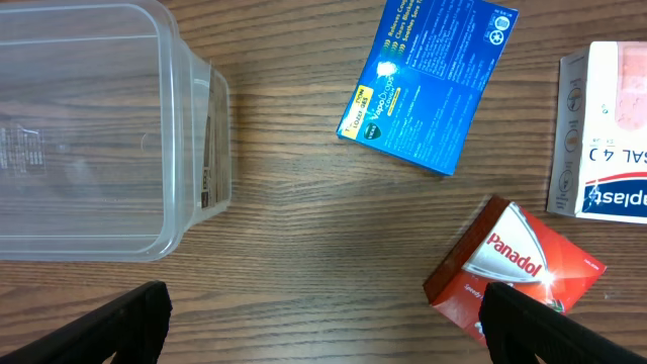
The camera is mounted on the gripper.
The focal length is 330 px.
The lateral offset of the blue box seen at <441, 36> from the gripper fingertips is 7.7 cm to the right.
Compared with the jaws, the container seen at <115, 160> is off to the left.
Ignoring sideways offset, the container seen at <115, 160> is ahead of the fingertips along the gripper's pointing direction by 18.3 cm.
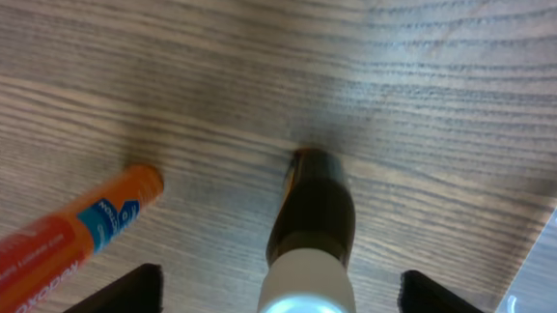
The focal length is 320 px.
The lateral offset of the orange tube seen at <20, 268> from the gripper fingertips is 8.9 cm to the left.
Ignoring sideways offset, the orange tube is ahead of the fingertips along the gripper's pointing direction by 1.1 cm.
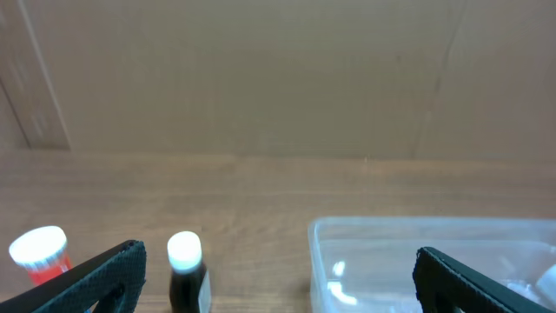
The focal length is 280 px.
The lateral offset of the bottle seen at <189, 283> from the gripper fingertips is 8.4 cm to the left.
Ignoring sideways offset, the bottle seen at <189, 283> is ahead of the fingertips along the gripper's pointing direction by 11.5 cm.
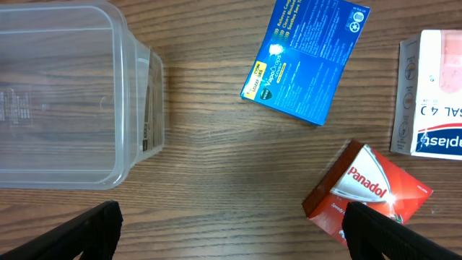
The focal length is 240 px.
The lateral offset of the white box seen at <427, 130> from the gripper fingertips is 16.6 cm to the right.
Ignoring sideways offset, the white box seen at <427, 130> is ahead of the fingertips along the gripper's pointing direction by 10.6 cm.
